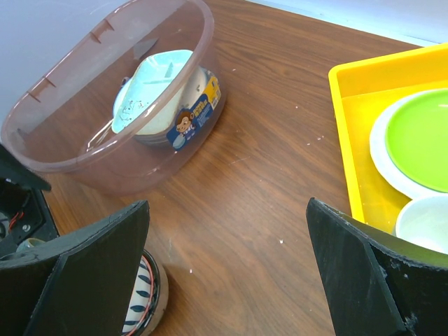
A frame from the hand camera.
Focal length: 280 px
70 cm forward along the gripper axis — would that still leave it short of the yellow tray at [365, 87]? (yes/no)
No.

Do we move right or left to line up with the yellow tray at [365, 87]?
Right.

